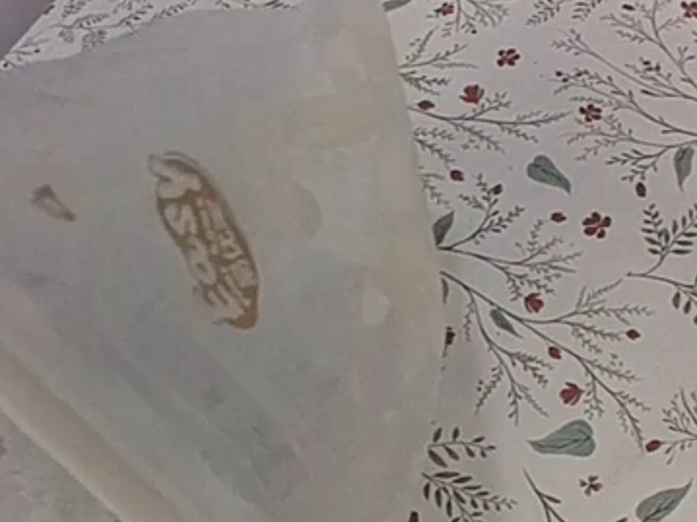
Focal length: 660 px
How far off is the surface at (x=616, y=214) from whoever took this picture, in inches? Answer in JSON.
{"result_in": 14.4}
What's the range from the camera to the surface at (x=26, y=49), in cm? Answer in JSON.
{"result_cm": 62.2}
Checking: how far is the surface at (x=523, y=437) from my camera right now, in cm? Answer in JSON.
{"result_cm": 32.9}
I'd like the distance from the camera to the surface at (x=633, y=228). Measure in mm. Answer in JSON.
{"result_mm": 359}
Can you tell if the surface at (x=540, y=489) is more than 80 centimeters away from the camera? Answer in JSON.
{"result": false}
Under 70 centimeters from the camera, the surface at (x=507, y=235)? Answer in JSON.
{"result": true}
